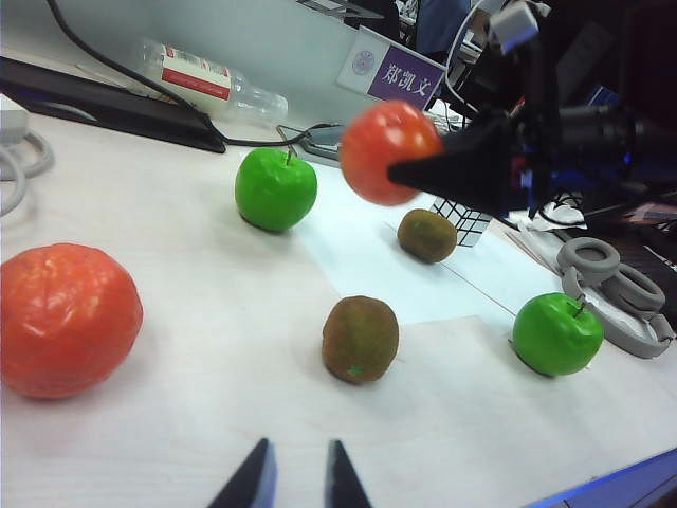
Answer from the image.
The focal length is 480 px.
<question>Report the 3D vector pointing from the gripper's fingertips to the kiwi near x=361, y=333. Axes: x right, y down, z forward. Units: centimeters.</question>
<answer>(1.9, 1.8, 24.8)</answer>
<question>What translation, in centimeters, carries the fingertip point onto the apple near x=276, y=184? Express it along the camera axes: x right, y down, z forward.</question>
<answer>(-5.6, -10.3, 34.6)</answer>
